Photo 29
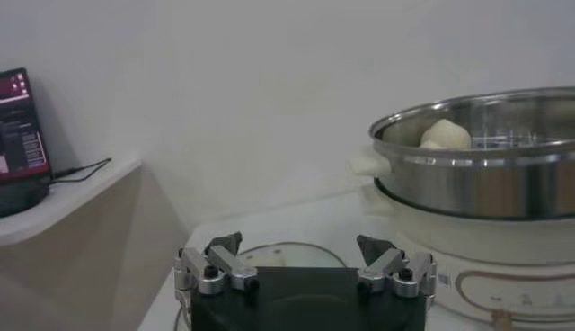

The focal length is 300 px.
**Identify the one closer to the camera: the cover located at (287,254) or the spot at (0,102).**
The cover located at (287,254)

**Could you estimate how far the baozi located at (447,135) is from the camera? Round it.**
46 cm

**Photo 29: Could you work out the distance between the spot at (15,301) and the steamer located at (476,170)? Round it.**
117 cm

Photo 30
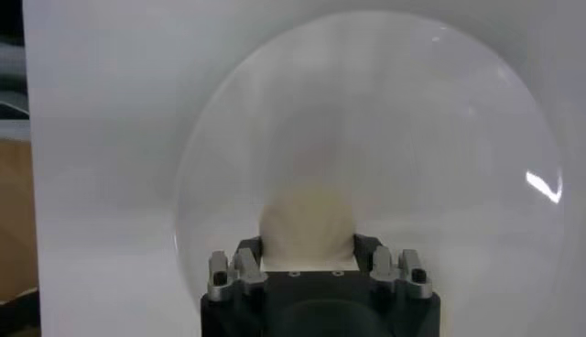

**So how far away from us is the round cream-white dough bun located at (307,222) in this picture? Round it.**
23 cm

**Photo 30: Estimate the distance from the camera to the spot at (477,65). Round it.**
24 cm

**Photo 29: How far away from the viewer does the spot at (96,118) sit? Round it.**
69 cm

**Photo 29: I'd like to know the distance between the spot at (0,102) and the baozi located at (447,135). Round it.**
91 cm

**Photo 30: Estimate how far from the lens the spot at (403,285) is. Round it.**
16 cm

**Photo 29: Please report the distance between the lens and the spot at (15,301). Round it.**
84 cm

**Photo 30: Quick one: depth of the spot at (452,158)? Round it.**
24 cm

